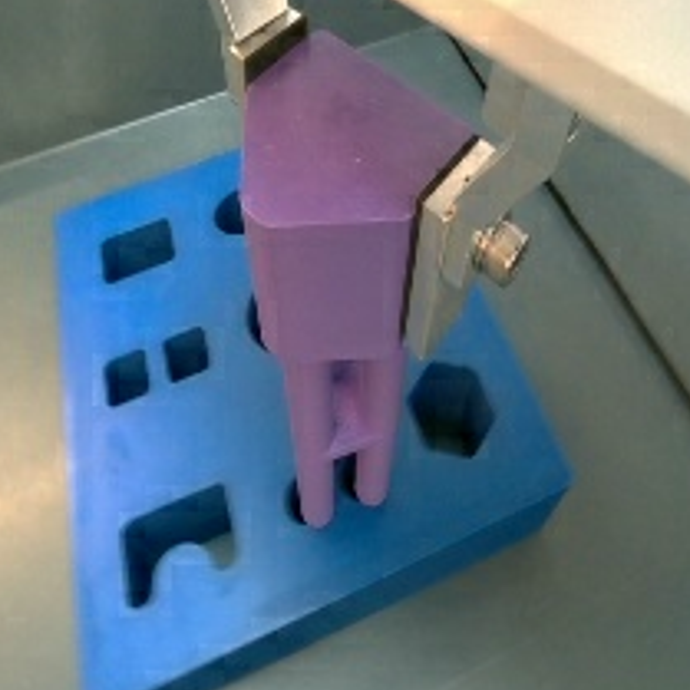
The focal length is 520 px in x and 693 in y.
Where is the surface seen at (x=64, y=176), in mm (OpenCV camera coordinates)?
(-227, -102, 405)

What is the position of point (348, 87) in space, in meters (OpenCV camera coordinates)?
(0.001, -0.049, 0.131)

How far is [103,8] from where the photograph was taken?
38.2 cm

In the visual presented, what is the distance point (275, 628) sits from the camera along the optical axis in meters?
0.215

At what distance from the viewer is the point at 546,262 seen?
1.197 ft

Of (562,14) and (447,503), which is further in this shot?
(447,503)

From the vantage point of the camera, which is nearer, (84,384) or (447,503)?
(447,503)

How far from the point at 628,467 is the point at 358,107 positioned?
0.836ft

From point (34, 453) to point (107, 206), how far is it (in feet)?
0.403

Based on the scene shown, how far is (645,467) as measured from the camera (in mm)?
301

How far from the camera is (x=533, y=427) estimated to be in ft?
0.836

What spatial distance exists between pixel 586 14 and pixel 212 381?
22.6cm

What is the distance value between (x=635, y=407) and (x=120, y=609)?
0.972ft

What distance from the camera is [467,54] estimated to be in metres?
0.461

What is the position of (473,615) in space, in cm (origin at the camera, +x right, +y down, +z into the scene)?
(6.6, 10.4, 26.5)

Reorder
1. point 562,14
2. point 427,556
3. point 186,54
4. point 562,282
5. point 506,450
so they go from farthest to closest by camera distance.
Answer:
point 186,54
point 562,282
point 506,450
point 427,556
point 562,14

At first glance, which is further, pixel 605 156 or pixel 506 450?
pixel 605 156

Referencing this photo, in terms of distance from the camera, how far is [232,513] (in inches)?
9.28

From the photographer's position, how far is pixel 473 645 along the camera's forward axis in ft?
0.851

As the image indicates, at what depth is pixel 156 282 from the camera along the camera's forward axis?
0.293m

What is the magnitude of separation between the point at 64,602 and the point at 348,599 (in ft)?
0.518

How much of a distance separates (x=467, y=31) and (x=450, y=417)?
236 mm

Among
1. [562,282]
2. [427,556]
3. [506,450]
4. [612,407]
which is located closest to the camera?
[427,556]
